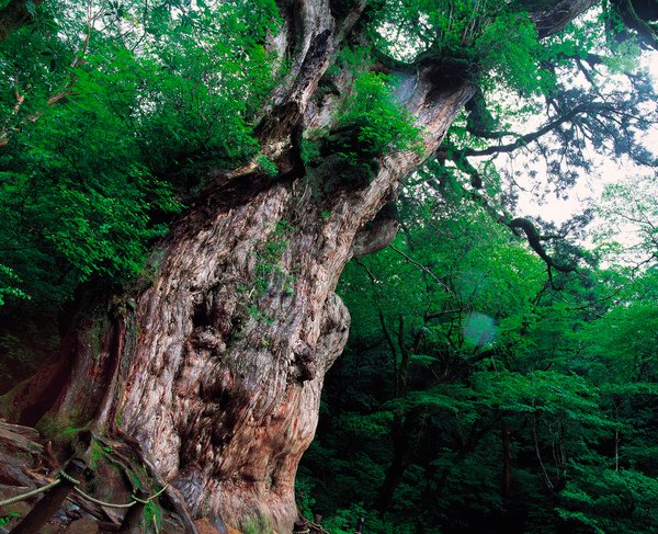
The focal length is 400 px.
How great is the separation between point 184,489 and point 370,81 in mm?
5955

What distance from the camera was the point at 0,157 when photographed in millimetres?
3309

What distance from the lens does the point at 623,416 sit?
9328 mm

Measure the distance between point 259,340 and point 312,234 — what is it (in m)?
2.14

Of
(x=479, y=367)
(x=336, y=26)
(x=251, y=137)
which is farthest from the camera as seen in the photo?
(x=479, y=367)

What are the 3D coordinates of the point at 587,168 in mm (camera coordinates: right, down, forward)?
(7347, -2808, 11469)

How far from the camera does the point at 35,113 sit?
384cm

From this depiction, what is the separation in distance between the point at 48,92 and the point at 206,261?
2.92 metres

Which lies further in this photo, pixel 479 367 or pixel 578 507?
pixel 479 367

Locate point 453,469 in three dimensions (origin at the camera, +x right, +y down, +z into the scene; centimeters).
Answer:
(308, 502, 998)

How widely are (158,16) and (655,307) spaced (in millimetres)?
9187

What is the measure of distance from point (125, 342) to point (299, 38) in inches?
222

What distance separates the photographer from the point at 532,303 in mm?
10859

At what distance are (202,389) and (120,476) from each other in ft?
3.99

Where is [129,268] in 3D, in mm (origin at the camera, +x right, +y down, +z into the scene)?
(-2015, 11, 4082)

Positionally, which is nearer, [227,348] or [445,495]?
[227,348]

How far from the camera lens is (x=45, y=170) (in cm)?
344

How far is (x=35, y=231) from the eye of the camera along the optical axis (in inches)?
136

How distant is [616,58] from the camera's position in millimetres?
10469

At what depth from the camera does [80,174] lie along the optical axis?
11.6 ft

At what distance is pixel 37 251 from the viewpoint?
13.7 feet

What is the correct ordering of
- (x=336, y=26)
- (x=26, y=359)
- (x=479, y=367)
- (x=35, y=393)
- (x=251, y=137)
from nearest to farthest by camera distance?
1. (x=35, y=393)
2. (x=251, y=137)
3. (x=26, y=359)
4. (x=336, y=26)
5. (x=479, y=367)
